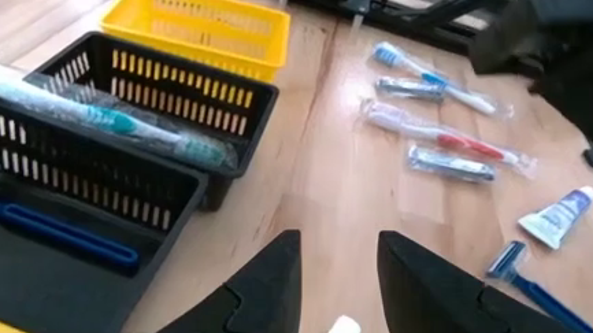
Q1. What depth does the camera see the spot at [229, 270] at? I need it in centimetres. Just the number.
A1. 27.9

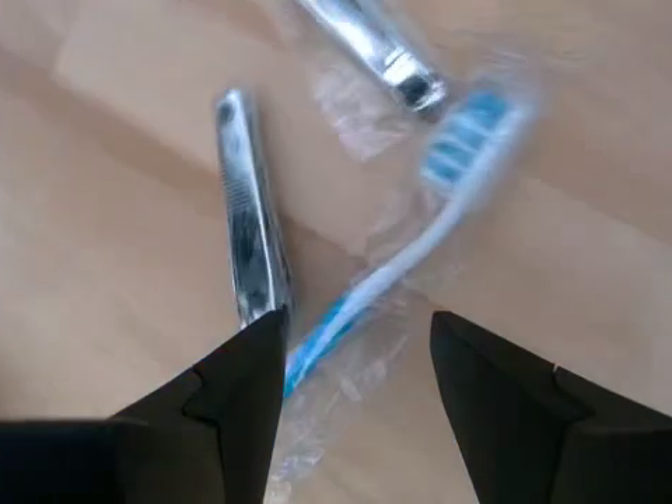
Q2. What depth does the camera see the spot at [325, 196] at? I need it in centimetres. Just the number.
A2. 14.7

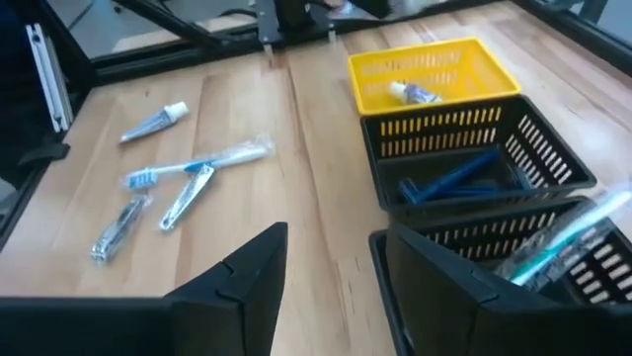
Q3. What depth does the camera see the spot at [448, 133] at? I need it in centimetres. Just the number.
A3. 31.8

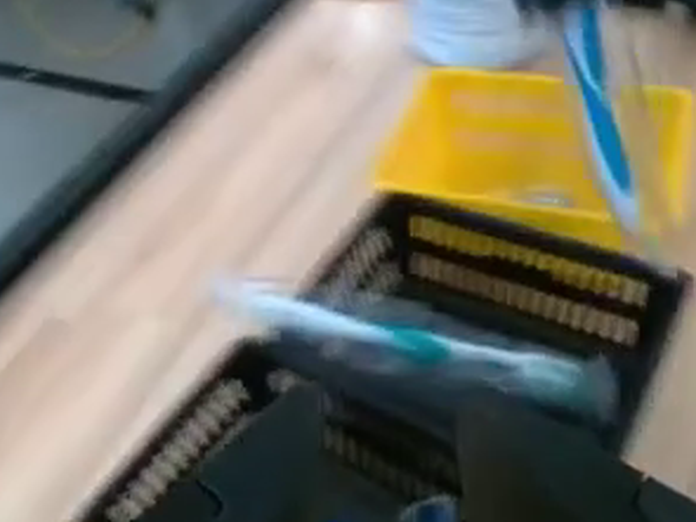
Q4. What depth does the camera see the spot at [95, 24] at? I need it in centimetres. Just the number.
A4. 258.8

